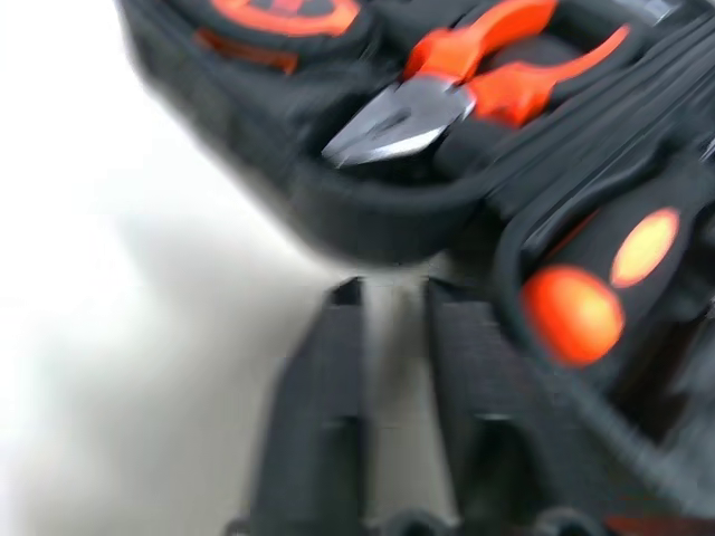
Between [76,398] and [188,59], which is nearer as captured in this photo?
[76,398]

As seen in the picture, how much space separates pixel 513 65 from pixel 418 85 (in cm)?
3.4

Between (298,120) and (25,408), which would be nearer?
(25,408)

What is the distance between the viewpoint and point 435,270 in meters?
0.11

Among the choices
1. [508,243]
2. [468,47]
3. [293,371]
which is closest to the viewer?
[293,371]

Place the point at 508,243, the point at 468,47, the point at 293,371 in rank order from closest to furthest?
the point at 293,371 → the point at 508,243 → the point at 468,47

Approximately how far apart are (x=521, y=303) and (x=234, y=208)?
7.5cm

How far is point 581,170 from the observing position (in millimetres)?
103

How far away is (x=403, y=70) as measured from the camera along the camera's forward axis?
0.12 meters

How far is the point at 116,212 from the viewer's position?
10.8 cm

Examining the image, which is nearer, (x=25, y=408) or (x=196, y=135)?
(x=25, y=408)

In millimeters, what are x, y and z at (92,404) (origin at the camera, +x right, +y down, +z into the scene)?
(-50, 26, 82)

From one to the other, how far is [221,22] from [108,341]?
8.2 centimetres

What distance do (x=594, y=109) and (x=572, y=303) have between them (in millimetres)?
60

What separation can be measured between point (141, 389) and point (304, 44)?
0.300 ft

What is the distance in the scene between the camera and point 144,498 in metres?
0.08

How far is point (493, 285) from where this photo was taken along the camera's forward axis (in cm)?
9.1

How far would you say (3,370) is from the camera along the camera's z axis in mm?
81

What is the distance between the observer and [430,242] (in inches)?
4.08

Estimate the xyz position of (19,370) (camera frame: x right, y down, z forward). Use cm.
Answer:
(-6.4, 1.9, 8.2)

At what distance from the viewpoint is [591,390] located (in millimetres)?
82

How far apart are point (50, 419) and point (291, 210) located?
63 millimetres

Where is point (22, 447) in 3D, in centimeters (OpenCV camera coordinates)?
(-5.9, 3.1, 7.6)
